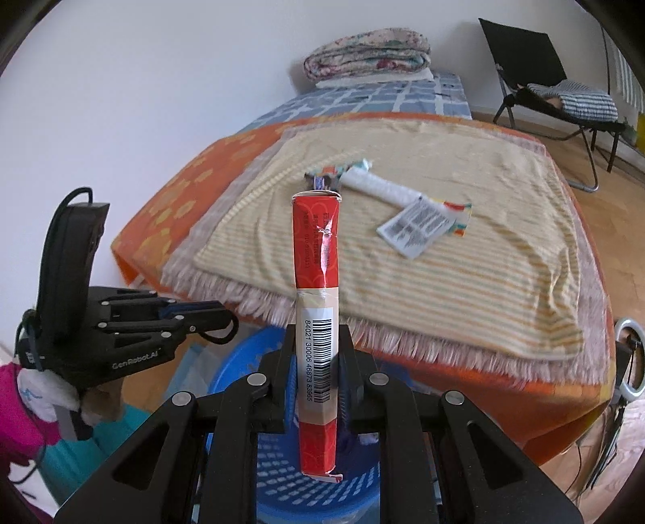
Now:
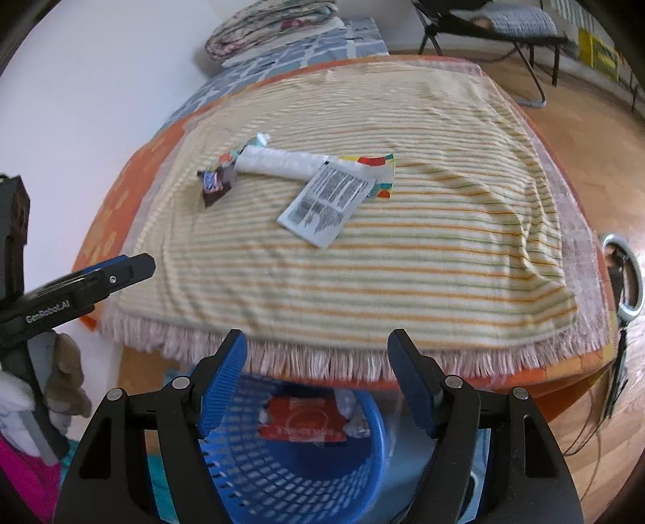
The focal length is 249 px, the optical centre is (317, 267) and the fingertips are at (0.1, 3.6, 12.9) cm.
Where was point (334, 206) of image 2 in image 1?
[422, 231]
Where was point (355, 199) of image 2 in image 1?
[438, 230]
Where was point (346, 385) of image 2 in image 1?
[408, 361]
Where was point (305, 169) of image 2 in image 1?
[403, 198]
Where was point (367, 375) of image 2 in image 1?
[427, 356]
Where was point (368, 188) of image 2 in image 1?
[449, 224]
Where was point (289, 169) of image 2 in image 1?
[389, 194]
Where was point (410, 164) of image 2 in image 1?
[480, 216]
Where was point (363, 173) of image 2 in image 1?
[446, 213]
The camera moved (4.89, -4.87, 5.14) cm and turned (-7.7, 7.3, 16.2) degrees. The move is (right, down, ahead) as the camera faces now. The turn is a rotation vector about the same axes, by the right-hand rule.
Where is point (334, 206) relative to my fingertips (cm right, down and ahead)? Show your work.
Same point in image 1: (422, 231)
Lens distortion: too large to triangulate
Depth by eye ~ 21.1 cm
Right of the camera = (x - centre x) * depth / focal length = (334 - 317) * 21.1 / 249 = 1.4 cm
Down from the camera = (y - centre y) * depth / focal length = (206 - 267) * 21.1 / 249 = -5.2 cm
From the fingertips = (right, down, depth) - fingertips = (1.4, -5.2, 21.1) - (0.1, 3.6, 12.9) = (1.3, -8.8, 8.2) cm
Would the fingertips close on that exact spot? no
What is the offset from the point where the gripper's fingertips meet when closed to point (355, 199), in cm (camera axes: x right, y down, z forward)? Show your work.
Same point in image 1: (438, 230)
Lens distortion: too large to triangulate
Depth by eye ~ 20.7 cm
Right of the camera ~ 3.3 cm
Down from the camera ~ -5.9 cm
From the fingertips = (right, down, depth) - fingertips = (3.3, -5.9, 20.7) - (0.1, 3.6, 12.9) = (3.2, -9.5, 7.8) cm
Would the fingertips close on that exact spot? no
